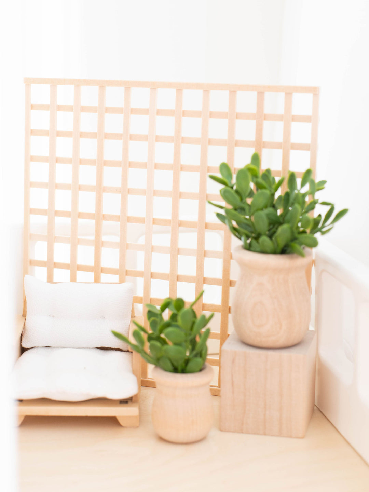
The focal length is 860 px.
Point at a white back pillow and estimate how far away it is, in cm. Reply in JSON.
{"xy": [76, 314], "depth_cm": 51.8}
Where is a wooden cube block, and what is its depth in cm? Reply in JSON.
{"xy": [268, 387], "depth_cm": 46.9}
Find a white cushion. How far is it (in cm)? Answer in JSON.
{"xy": [74, 374], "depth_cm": 47.4}
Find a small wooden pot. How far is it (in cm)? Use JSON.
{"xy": [272, 298], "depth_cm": 46.2}
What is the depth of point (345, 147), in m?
0.604
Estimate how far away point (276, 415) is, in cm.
47.4
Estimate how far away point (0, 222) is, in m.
0.549
